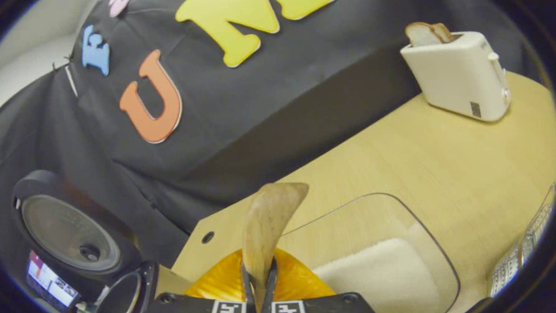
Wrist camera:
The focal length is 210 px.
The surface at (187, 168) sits 0.682 m from the camera.
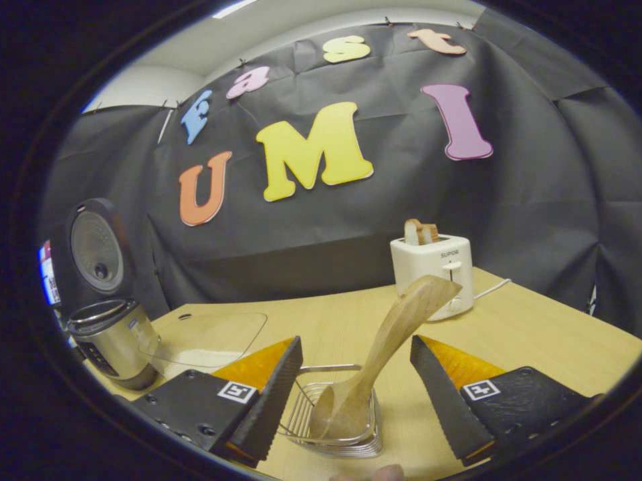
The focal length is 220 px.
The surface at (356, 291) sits 0.634 m from the camera.
